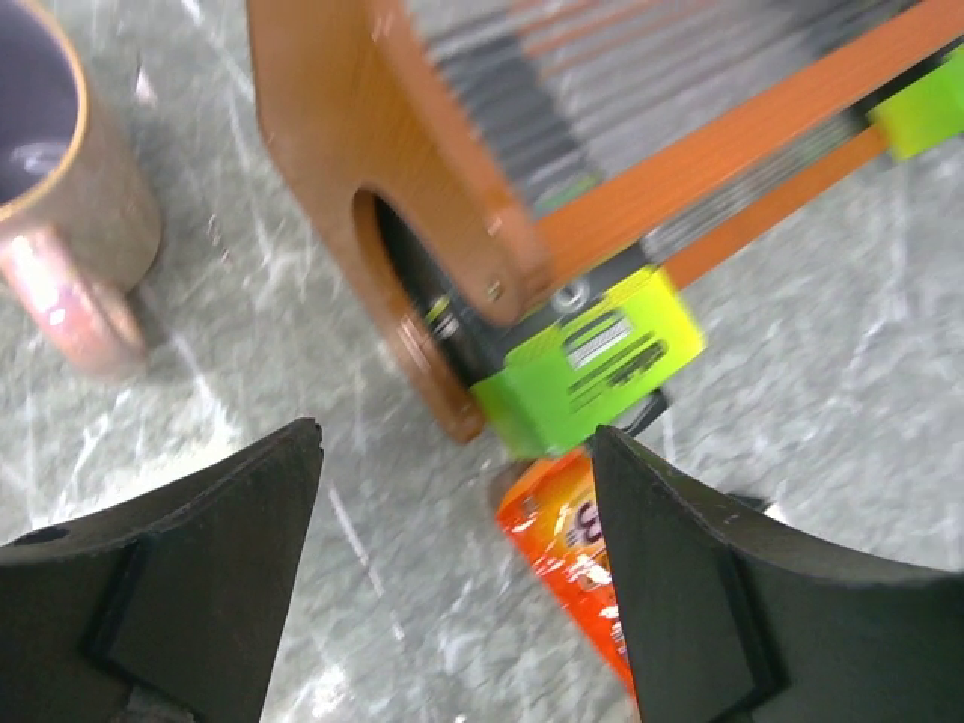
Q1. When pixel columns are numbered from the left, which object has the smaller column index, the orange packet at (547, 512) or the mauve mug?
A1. The mauve mug

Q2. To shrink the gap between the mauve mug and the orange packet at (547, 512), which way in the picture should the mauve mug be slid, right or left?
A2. Right

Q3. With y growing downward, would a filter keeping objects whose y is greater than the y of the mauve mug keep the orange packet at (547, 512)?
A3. Yes

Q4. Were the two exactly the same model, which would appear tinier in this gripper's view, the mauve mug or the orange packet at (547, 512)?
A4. The orange packet

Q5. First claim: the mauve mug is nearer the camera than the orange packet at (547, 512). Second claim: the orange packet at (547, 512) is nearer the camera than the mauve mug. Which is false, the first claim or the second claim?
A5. The second claim

